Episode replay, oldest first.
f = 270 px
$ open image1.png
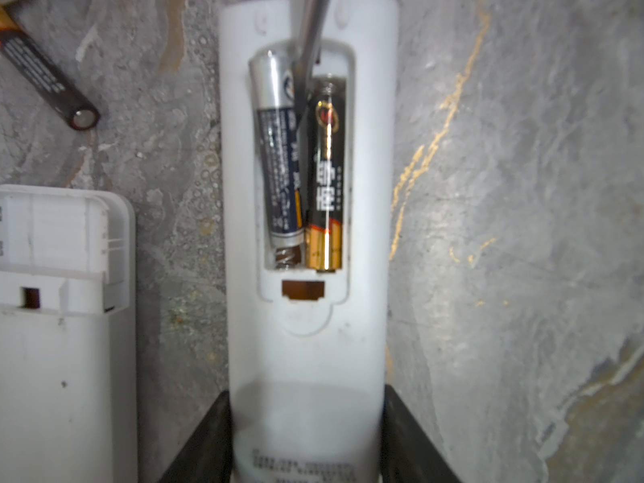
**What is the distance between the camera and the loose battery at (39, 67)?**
approx. 0.081 metres

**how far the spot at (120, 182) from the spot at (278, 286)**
approx. 0.069 metres

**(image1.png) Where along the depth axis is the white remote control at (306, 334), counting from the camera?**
approx. 0.075 metres

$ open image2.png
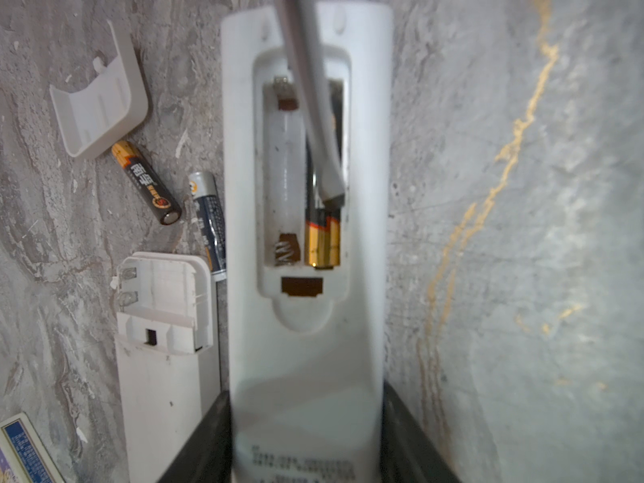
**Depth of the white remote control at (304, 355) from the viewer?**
approx. 0.077 metres

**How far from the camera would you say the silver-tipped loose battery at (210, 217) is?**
approx. 0.107 metres

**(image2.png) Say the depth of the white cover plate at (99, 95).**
approx. 0.132 metres

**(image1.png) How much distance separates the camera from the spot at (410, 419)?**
approx. 0.077 metres

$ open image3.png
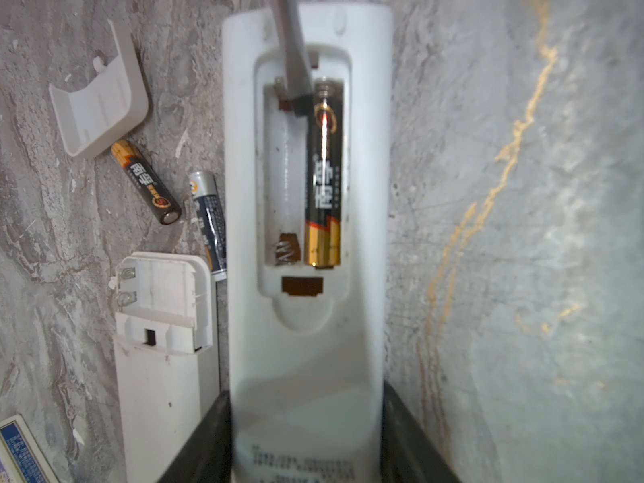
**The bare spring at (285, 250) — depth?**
approx. 0.081 metres

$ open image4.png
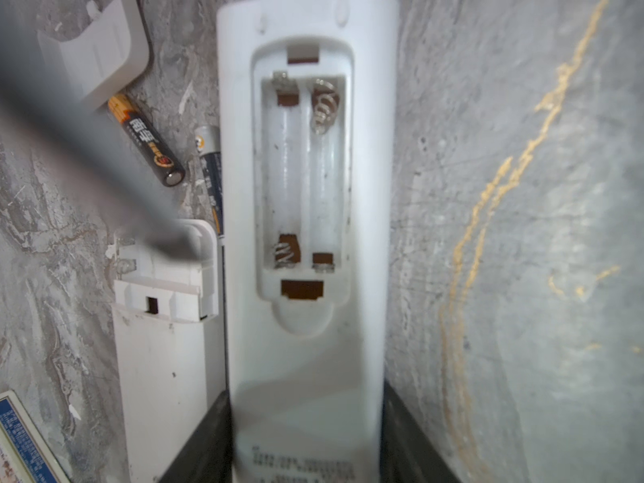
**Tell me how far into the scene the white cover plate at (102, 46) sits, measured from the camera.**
approx. 0.119 metres

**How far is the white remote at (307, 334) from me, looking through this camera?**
approx. 0.076 metres

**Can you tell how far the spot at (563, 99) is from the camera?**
approx. 0.074 metres

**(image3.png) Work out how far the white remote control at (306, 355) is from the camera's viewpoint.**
approx. 0.077 metres

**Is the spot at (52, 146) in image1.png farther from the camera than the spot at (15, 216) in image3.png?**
no

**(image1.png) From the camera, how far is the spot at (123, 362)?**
approx. 0.088 metres

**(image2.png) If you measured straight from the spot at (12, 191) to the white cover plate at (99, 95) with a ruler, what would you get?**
approx. 0.117 metres

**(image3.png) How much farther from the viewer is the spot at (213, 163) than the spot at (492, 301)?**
approx. 0.030 metres

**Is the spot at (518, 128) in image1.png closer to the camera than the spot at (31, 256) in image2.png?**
yes

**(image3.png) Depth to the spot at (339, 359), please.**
approx. 0.077 metres

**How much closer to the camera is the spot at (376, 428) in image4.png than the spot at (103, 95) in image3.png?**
0.050 metres

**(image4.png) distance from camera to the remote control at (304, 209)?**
approx. 0.079 metres

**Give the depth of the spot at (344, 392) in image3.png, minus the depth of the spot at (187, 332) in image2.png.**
-0.029 metres

